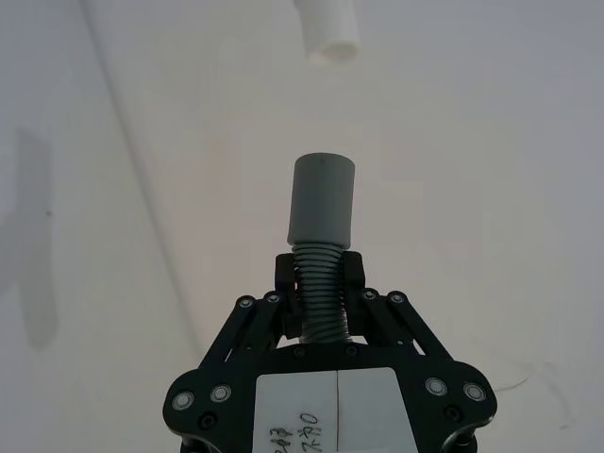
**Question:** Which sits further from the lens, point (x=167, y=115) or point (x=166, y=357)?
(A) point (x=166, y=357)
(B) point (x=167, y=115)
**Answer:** B

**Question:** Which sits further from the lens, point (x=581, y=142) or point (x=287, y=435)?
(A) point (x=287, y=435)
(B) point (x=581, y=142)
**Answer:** B

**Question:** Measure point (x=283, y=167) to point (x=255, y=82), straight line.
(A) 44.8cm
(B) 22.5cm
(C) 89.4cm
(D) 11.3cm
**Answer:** D

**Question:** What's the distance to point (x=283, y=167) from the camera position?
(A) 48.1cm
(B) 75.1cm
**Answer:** A

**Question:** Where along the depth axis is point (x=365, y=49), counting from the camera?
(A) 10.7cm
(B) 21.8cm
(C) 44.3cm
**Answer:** C

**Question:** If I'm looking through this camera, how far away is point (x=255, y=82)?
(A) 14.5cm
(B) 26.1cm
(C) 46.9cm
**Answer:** C

